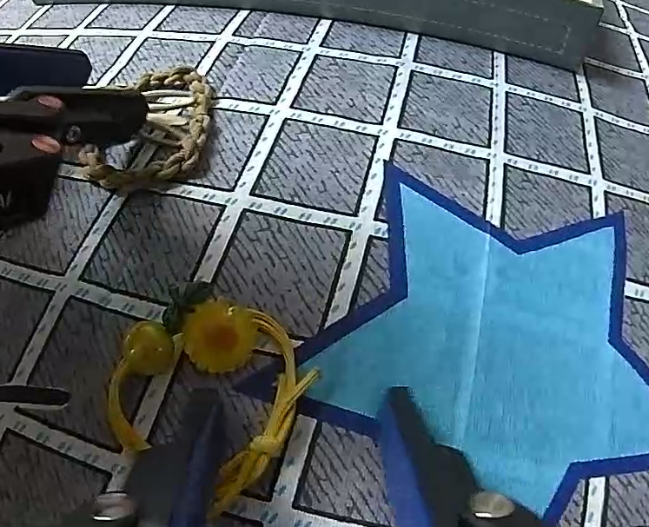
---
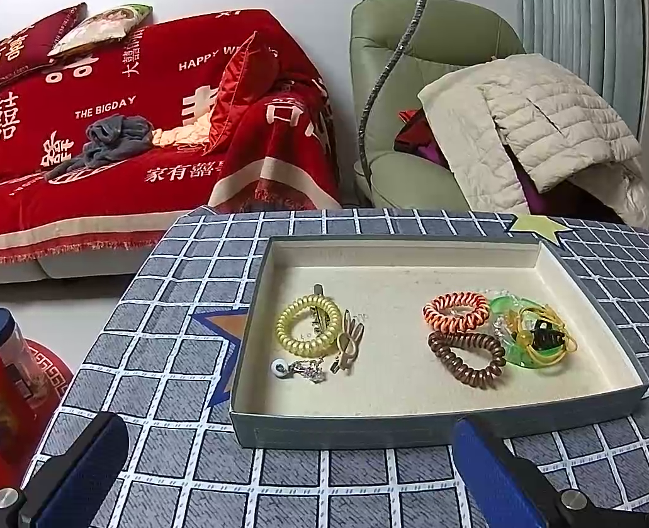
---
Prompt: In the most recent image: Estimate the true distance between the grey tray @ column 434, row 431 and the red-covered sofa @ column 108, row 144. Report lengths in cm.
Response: 135.6

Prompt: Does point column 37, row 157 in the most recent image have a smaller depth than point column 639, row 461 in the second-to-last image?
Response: no

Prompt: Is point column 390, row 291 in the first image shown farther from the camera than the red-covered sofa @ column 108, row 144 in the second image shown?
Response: no

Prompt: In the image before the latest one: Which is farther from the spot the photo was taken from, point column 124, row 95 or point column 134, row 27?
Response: point column 134, row 27

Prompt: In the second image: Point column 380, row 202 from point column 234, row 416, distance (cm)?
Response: 65.5

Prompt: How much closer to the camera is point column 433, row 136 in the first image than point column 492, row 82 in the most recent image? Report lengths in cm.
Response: 56.5

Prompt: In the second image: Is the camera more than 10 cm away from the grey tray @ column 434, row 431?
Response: yes

